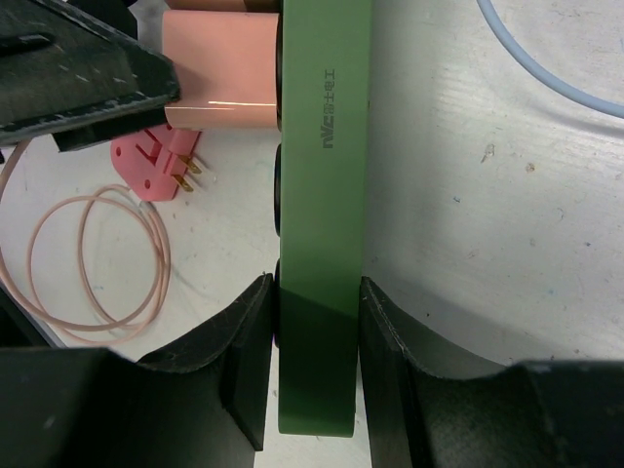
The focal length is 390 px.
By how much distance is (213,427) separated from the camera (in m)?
0.063

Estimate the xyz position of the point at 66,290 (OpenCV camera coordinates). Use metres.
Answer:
(-0.222, 0.044, 0.333)

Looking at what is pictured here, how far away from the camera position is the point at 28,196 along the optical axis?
356mm

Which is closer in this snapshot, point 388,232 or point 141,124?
point 388,232

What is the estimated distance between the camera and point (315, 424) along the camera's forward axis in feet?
0.458

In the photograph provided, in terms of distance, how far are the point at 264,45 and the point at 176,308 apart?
177 millimetres

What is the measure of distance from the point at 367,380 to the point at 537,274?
73mm

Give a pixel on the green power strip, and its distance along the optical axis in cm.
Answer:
[322,117], 12.4 cm

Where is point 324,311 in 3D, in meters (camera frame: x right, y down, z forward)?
(0.002, 0.025, 0.133)

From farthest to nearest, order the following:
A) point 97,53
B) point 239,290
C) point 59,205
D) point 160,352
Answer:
point 59,205
point 239,290
point 97,53
point 160,352

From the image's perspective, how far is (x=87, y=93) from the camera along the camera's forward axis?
113mm

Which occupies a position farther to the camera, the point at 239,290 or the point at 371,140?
the point at 239,290

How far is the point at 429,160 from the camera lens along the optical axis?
15.2cm

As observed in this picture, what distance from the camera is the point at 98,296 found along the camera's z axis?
0.303m

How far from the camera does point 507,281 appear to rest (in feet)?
0.462

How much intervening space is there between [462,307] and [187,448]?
120 mm

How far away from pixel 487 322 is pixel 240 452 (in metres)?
0.104

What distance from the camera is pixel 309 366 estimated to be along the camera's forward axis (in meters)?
0.136
